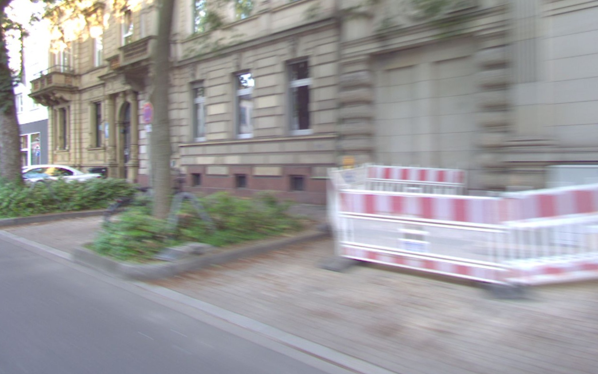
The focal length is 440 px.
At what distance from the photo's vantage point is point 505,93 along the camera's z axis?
8.46 m

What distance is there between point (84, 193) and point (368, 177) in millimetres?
7742

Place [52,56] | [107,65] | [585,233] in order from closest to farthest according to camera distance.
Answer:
[585,233], [107,65], [52,56]

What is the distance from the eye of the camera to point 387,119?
10.8 meters

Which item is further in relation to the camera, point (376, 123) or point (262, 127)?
point (262, 127)

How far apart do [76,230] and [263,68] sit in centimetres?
680

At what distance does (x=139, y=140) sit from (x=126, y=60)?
3.29 metres

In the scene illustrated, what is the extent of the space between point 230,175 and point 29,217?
5692 millimetres

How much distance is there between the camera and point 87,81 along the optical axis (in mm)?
22516

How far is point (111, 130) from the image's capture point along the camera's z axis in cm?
2034

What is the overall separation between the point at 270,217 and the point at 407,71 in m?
5.20

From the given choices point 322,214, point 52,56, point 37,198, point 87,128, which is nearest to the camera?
point 322,214

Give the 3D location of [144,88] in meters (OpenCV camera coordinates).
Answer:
(-6.29, -3.89, 18.05)

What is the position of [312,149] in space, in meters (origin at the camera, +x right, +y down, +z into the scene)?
(0.39, -1.01, 12.16)

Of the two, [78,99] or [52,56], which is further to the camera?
[52,56]

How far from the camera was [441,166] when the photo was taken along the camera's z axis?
9888 millimetres

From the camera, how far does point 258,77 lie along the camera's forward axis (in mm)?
13536

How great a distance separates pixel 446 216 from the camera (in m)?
5.09

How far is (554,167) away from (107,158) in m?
18.3

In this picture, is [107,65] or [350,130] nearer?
[350,130]

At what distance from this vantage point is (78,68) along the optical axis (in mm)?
23140

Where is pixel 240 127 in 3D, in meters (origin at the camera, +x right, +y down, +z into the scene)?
(-1.96, -1.97, 14.93)

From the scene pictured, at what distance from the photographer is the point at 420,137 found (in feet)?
33.5
